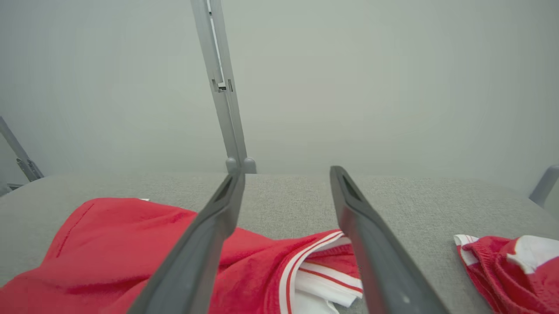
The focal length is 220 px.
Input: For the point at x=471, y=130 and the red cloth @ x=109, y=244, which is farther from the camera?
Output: The point at x=471, y=130
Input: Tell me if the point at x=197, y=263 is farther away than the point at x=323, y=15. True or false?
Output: False
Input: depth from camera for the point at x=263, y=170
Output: 75.9 cm
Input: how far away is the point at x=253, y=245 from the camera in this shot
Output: 23.5 cm
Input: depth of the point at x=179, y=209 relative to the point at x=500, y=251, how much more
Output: 10.4 cm
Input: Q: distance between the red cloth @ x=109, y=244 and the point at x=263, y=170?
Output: 53.1 cm
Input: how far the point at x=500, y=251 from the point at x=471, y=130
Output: 50.6 cm
